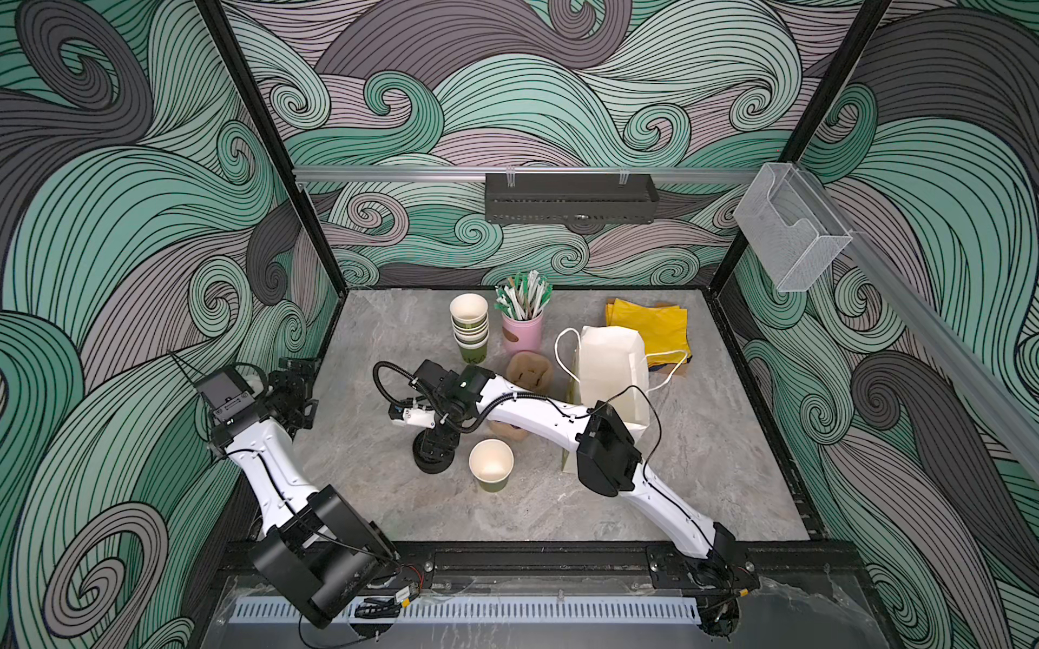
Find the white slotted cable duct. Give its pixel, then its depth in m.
(469, 610), 0.712 m
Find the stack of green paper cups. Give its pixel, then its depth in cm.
(469, 313), 96.5 cm
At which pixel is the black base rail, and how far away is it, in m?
(627, 566), 0.760 m
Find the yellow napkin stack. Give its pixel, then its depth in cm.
(665, 331), 107.7 cm
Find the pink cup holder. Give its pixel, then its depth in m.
(518, 335), 0.994 m
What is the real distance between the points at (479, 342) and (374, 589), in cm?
52.9
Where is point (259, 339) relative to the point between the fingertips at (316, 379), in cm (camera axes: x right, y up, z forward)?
-17.0, 7.6, 8.4
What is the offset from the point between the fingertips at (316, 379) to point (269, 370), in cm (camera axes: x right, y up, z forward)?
-17.0, 0.3, 12.1
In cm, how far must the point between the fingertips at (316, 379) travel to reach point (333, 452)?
21.1
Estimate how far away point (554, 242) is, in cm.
115.7
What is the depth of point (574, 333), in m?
0.718
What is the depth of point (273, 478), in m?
0.451
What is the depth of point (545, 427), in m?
0.591
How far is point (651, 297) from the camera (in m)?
1.210
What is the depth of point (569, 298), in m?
1.214
